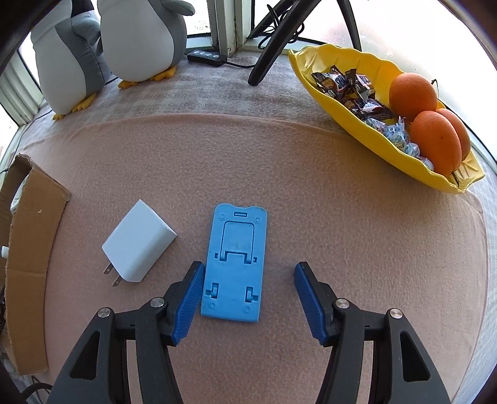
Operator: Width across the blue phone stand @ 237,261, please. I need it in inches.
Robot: It's about 1.4 in across.
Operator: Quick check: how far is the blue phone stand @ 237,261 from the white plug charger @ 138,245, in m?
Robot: 0.064 m or so.
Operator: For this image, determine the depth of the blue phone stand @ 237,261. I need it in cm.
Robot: It's 11.8 cm away.
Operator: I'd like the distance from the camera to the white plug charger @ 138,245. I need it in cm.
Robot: It's about 10.6 cm away.
